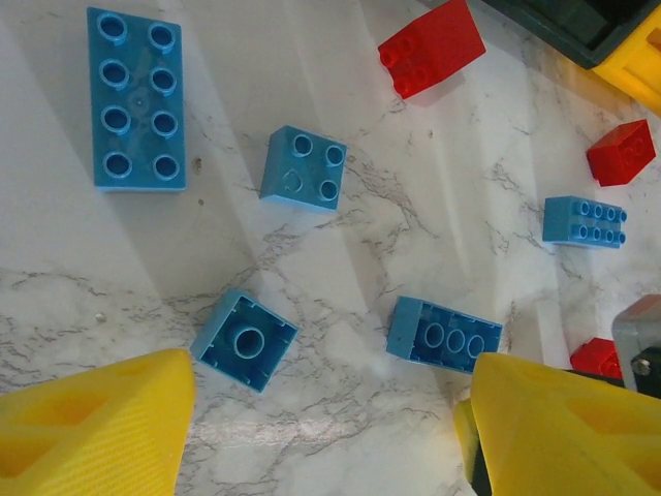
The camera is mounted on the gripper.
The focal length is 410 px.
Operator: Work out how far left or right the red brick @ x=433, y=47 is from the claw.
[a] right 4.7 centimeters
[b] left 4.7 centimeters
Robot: [a]
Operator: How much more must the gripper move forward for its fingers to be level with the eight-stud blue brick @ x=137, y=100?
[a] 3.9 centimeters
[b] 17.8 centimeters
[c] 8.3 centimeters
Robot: [c]
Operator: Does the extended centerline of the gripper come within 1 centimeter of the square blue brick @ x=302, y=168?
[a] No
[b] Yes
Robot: [a]
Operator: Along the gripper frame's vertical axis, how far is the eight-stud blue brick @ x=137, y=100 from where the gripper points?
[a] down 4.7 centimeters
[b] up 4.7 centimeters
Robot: [b]
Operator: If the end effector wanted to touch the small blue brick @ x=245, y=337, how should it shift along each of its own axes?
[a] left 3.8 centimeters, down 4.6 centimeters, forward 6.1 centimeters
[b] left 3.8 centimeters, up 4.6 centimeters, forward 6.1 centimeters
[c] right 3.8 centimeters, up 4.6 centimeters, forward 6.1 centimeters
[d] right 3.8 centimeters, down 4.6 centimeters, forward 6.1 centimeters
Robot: [a]
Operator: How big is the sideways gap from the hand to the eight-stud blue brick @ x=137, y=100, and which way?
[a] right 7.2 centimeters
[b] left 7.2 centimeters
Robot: [b]
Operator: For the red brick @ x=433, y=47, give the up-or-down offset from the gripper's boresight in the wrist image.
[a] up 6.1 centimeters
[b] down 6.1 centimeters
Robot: [a]
